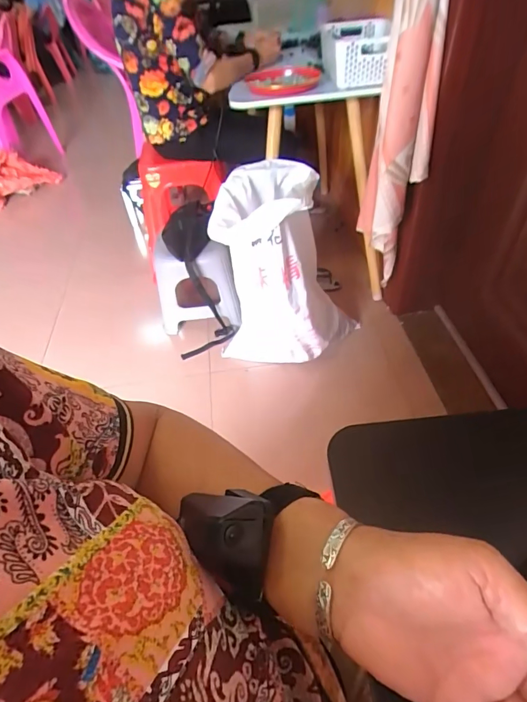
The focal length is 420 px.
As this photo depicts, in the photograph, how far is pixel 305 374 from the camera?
1.51 meters

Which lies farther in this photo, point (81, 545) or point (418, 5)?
point (418, 5)

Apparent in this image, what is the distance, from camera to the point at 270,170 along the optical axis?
1.15 meters

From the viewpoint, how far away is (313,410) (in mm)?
1615

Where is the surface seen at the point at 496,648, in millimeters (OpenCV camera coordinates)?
(113, 144, 201)

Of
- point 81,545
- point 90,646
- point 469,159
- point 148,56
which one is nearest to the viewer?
point 90,646

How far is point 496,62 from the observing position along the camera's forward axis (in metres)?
0.90

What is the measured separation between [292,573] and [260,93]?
1.27 m

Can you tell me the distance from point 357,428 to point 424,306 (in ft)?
4.32

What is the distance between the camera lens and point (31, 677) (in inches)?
5.56

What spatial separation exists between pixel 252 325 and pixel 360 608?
3.914 ft

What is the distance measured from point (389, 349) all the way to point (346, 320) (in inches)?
7.21

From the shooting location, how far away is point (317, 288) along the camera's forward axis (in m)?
1.37

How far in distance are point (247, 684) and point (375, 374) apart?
1334 mm

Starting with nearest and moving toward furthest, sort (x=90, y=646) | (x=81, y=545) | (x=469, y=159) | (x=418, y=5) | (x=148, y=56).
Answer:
(x=90, y=646) → (x=81, y=545) → (x=418, y=5) → (x=469, y=159) → (x=148, y=56)

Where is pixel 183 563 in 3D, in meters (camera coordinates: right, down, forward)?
(-0.041, 0.109, 0.214)

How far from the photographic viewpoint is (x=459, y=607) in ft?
0.62

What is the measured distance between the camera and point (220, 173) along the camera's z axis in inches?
59.90

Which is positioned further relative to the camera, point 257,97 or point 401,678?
point 257,97

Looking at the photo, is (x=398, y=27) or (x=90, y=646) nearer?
(x=90, y=646)

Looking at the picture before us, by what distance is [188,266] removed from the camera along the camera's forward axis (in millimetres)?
1382

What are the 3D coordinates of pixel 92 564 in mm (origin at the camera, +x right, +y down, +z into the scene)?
(-75, 93, 181)

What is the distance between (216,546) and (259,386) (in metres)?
1.35
